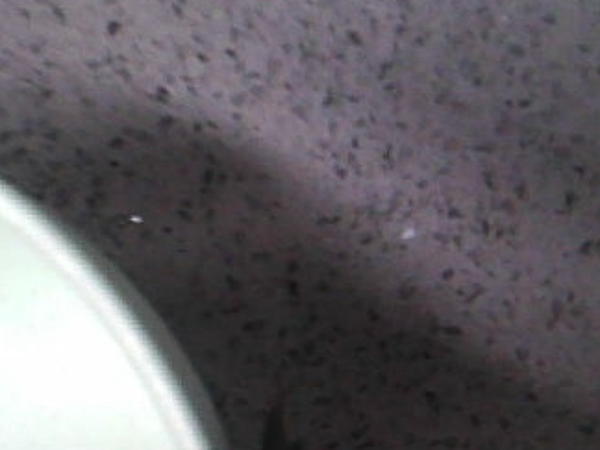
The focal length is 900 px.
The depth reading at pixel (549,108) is 0.162 metres.
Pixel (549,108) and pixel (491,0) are 0.021 metres apart.
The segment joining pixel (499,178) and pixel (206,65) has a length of 0.056 metres.
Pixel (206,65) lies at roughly 0.168 metres from the camera.
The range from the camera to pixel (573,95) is 0.162 metres.
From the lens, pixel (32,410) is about 0.152 metres away.
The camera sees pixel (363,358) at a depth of 0.160 metres.
